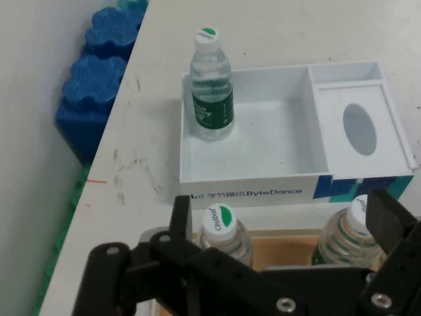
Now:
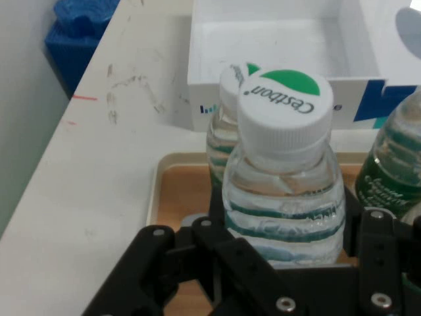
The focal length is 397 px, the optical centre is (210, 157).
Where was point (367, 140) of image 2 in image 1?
[324, 213]
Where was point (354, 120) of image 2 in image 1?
[313, 198]
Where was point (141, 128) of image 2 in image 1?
[144, 208]
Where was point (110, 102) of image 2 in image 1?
[117, 184]
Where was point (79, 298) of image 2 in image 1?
out of view
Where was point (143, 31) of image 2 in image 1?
[141, 115]
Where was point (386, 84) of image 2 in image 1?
[333, 178]
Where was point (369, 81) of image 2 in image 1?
[320, 176]
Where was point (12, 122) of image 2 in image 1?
[32, 191]
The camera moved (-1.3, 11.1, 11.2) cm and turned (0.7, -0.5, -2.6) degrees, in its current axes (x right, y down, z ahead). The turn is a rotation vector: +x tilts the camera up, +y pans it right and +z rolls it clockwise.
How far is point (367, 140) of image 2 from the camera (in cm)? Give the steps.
Same point in image 1: (324, 213)
Lens distortion: small
Without the rotation = (324, 213) rotated by (-0.7, 0.5, 2.6) degrees = (325, 223)
Shift in y = 223 − 140 = 83 px
Pixels from centre = 223 − 157 = 66 px
Depth = (focal length × move down − pixels from centre × move ahead) ÷ shift = (397 × 11.1 − 66 × 11.2) ÷ 83 = (4406.7 − 739.2) ÷ 83 = 3667.5 ÷ 83 = 44.2 cm
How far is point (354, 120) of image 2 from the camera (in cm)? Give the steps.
Same point in image 1: (313, 198)
Lens distortion: small
Without the rotation = (313, 198) rotated by (-0.7, 0.5, 2.6) degrees = (315, 208)
Shift in y = 208 − 120 = 88 px
Pixels from centre = 208 − 157 = 51 px
Depth = (focal length × move down − pixels from centre × move ahead) ÷ shift = (397 × 11.1 − 51 × 11.2) ÷ 88 = (4406.7 − 571.2) ÷ 88 = 3835.5 ÷ 88 = 43.6 cm
